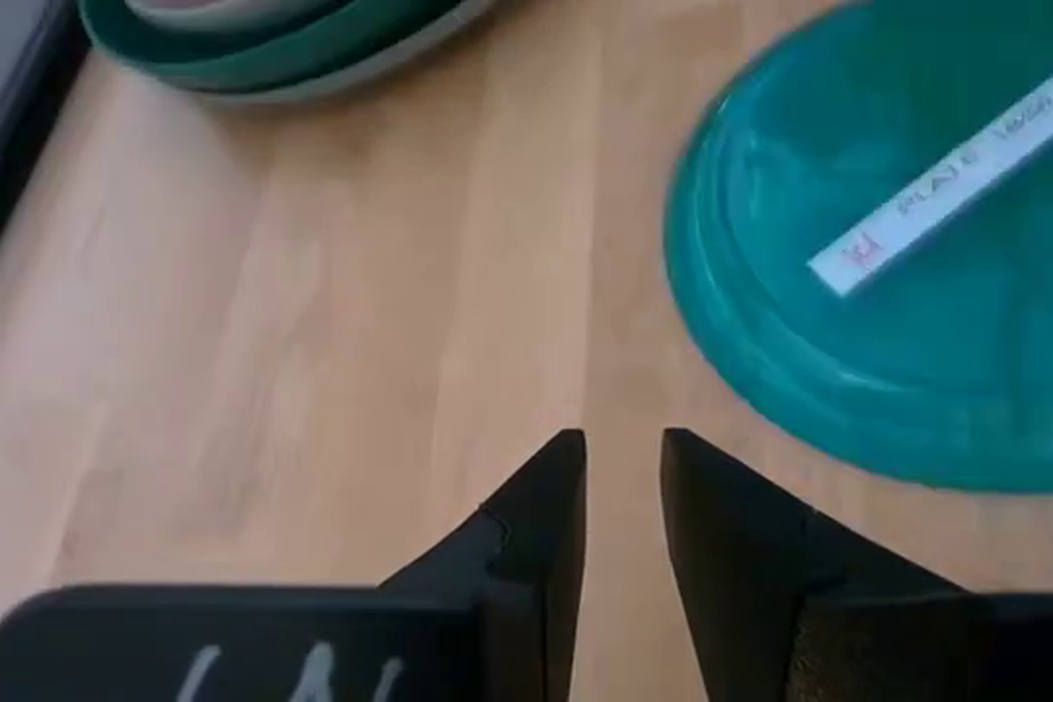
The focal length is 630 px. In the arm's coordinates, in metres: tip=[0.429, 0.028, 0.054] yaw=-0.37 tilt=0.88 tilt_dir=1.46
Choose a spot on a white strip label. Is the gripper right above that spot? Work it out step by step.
White strip label: at (981, 162)
Going straight down, the gripper lands at: (682, 544)
Error right in the picture ≈ 0.093 m
Error up in the picture ≈ 0.094 m
Picture right, in the arm's axes = (cos(yaw), sin(yaw)) = (cos(-0.37), sin(-0.37)) = (0.932, -0.362)
Picture up, in the arm's axes = (-sin(yaw), cos(yaw)) = (0.362, 0.932)
Move = error right · picture right + error up · picture up = 0.093 · (0.932, -0.362) + 0.094 · (0.362, 0.932) = (0.121, 0.054) m
New position = tip + move = (0.429, 0.028) + (0.121, 0.054) = (0.550, 0.082) m
Distance to move = √(0.121² + 0.054²) = 0.133 m
Lined up (within 0.02 m)? 0.133 ≥ 0.02, so no
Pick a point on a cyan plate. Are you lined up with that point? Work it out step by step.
Cyan plate: at (952, 293)
Going straight down, the gripper lands at: (682, 544)
Error right in the picture ≈ 0.078 m
Error up in the picture ≈ 0.057 m
Picture right, in the arm's axes = (cos(yaw), sin(yaw)) = (cos(-0.37), sin(-0.37)) = (0.932, -0.362)
Picture up, in the arm's axes = (-sin(yaw), cos(yaw)) = (0.362, 0.932)
Move = error right · picture right + error up · picture up = 0.078 · (0.932, -0.362) + 0.057 · (0.362, 0.932) = (0.093, 0.025) m
New position = tip + move = (0.429, 0.028) + (0.093, 0.025) = (0.522, 0.053) m
Distance to move = √(0.093² + 0.025²) = 0.096 m
Lined up (within 0.02 m)? 0.096 ≥ 0.02, so no
